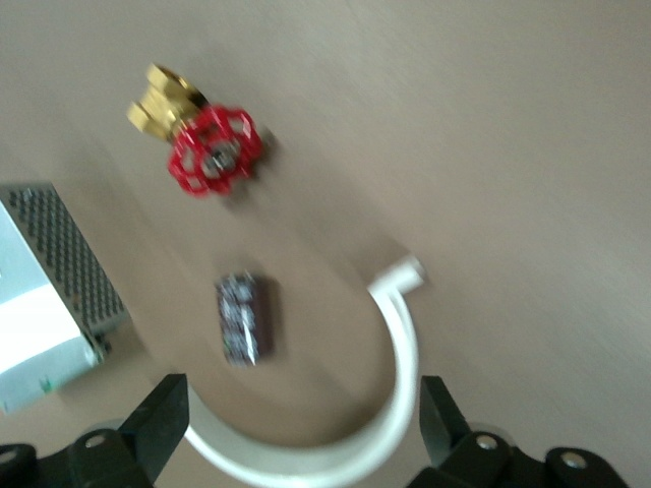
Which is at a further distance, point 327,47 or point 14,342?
point 14,342

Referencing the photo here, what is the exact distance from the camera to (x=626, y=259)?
192 millimetres

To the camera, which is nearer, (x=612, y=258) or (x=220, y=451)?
(x=612, y=258)

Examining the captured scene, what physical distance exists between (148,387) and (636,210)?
312 mm

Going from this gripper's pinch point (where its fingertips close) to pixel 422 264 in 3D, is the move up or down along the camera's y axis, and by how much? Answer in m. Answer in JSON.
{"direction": "up", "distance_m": 0.053}

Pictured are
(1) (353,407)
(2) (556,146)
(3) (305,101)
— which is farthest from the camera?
(1) (353,407)

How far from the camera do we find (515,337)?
211mm

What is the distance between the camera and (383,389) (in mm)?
235

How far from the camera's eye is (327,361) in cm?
24.0

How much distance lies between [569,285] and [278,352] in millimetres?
168

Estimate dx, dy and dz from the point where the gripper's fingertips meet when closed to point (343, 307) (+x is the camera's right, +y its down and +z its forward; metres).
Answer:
(0.019, -0.028, 0.067)

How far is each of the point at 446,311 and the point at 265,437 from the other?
0.147 meters

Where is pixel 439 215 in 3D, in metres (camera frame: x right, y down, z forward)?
(0.059, -0.018, 0.209)

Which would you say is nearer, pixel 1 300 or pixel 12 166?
pixel 1 300

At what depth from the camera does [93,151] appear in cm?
25.2

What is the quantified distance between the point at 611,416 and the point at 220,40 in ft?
0.967

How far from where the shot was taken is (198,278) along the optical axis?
0.251 m

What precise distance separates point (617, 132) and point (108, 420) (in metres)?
0.368

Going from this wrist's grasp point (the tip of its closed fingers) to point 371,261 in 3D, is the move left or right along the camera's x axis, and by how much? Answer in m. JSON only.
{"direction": "right", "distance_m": 0.034}

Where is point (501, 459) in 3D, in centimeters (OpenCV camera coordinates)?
(4.3, 5.3, 9.8)

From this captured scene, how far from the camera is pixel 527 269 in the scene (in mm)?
203

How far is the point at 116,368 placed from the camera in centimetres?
28.1

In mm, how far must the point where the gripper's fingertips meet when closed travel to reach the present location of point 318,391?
86

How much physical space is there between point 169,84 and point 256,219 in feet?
0.280

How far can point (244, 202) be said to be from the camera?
9.21 inches

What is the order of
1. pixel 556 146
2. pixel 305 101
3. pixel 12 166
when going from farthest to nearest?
pixel 12 166
pixel 305 101
pixel 556 146

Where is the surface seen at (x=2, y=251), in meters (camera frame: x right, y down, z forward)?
(-0.198, 0.002, 0.238)
